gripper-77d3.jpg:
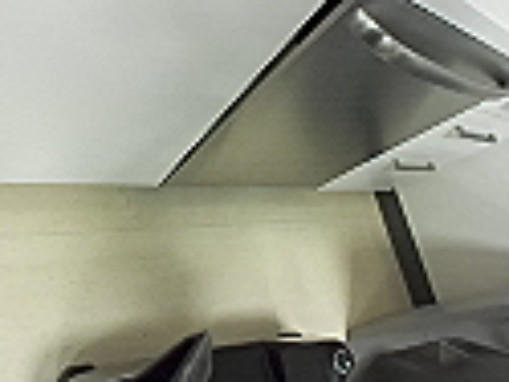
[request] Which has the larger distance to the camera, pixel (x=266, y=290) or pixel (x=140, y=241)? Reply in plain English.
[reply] Pixel (x=266, y=290) is deeper.
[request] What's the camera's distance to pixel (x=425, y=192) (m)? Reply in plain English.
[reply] 1.447 m or so.
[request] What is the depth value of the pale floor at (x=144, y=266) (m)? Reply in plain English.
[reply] Maybe 1.024 m.
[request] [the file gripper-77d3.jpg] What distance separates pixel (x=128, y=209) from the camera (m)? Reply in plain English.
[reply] It's roughly 1.061 m from the lens.
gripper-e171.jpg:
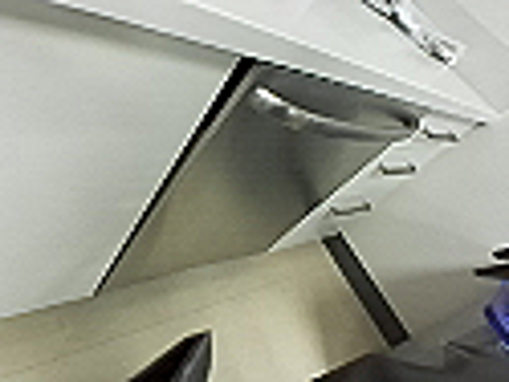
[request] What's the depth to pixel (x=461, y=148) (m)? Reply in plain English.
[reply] Roughly 1.227 m from the viewpoint.
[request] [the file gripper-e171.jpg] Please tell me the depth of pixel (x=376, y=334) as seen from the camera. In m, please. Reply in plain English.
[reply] About 1.582 m.
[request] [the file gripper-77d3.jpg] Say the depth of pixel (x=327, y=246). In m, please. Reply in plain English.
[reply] 1.461 m from the camera.
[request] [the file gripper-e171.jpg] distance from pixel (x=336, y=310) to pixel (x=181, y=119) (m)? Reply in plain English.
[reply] About 1.260 m, straight-line.
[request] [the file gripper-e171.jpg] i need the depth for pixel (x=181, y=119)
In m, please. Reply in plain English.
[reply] 0.527 m or so.
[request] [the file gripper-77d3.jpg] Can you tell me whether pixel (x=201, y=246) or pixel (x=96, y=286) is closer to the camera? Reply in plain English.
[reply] Pixel (x=96, y=286).
